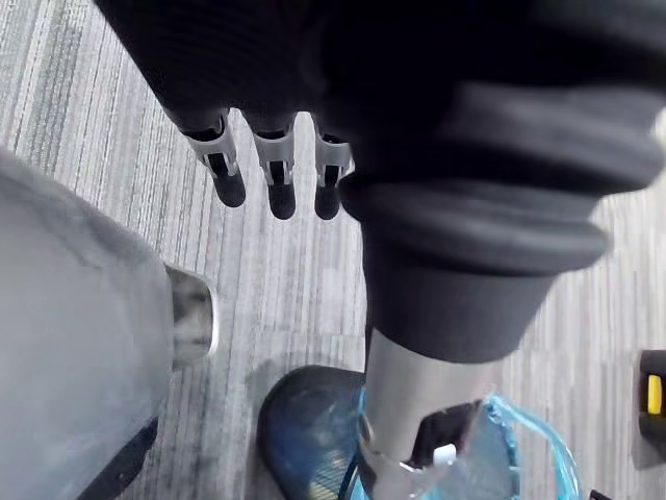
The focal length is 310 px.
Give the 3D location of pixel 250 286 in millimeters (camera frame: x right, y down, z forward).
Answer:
(-128, 36, 445)

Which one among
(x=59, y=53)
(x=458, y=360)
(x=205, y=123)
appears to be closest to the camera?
(x=458, y=360)

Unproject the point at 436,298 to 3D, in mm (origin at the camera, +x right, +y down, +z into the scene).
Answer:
(20, 8, 65)

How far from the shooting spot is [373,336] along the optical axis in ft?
0.275

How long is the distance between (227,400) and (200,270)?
0.586 ft

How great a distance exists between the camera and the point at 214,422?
0.415m

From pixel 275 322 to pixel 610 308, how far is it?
1.143m

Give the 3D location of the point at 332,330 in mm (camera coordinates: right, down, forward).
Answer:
(-13, 112, 504)

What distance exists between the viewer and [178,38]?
0.201 feet

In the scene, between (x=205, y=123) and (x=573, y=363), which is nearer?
(x=205, y=123)

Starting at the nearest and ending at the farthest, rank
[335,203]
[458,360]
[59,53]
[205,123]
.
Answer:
1. [458,360]
2. [205,123]
3. [335,203]
4. [59,53]

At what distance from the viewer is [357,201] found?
6.7 centimetres

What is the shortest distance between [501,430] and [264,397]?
30.0cm

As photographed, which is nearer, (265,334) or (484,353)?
(484,353)

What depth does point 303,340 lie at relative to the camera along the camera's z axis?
47.9 cm

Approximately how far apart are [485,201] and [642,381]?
1.572 m

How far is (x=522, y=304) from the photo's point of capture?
0.067 meters

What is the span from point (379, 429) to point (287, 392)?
38.4 cm

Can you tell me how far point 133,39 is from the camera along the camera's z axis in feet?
0.210

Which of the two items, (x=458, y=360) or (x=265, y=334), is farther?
(x=265, y=334)

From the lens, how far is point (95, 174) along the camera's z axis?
0.365 metres

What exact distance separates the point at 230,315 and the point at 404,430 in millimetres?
384

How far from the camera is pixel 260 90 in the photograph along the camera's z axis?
7.2 centimetres
